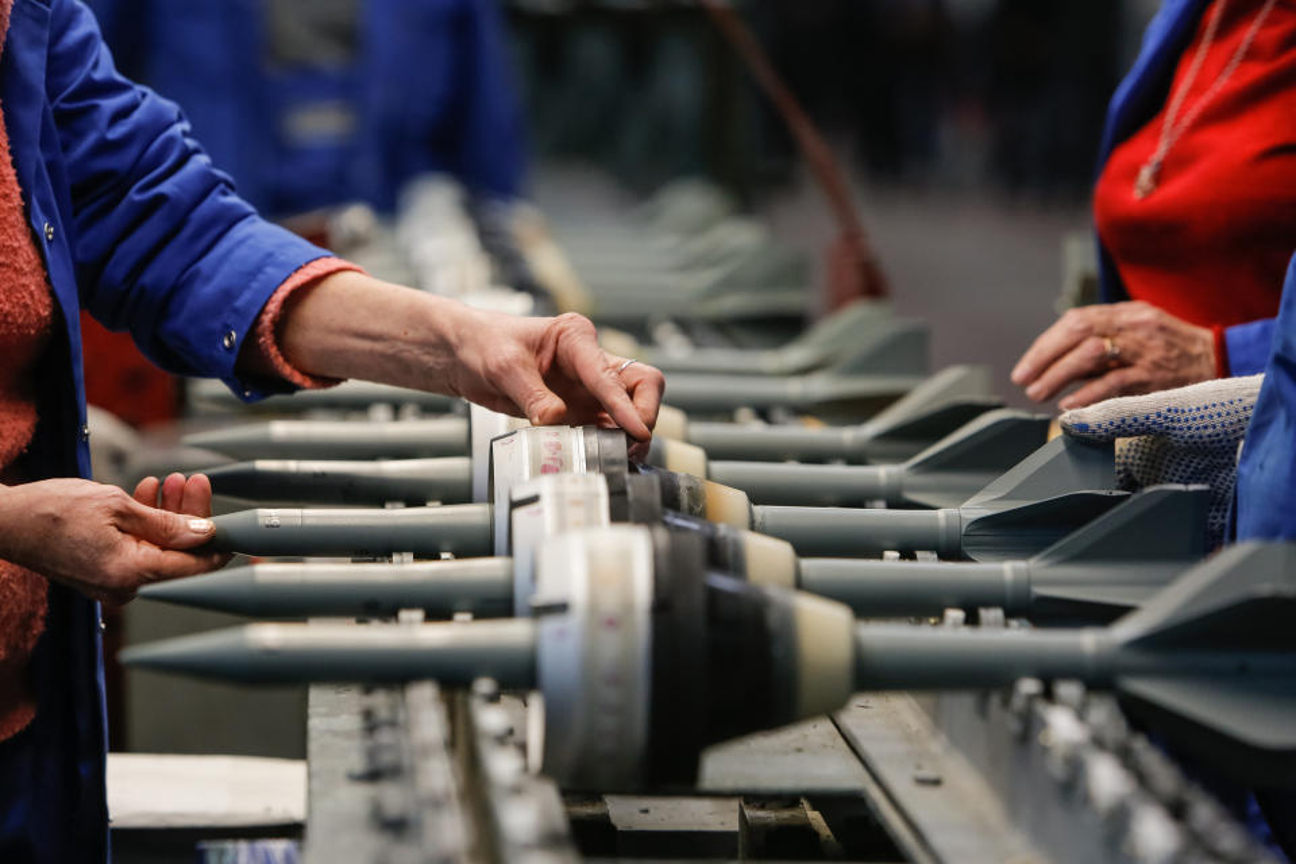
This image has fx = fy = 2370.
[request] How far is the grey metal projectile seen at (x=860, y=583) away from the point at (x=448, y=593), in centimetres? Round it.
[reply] About 23 centimetres apart.
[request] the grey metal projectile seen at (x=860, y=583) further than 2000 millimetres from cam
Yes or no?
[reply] No.
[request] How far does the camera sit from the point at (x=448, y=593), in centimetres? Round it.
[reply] It's about 128 centimetres away.
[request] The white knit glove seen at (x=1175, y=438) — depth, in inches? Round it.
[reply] Maybe 57 inches.
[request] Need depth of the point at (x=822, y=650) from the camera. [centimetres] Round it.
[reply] It's about 119 centimetres away.
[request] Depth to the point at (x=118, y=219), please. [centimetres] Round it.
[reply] That's 153 centimetres.
